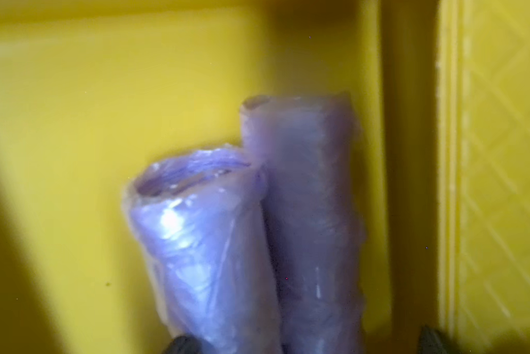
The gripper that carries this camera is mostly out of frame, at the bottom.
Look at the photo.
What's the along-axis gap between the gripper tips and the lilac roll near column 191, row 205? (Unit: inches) 0.3
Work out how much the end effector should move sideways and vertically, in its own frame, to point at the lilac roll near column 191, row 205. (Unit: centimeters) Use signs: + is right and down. [-2.7, -4.0]
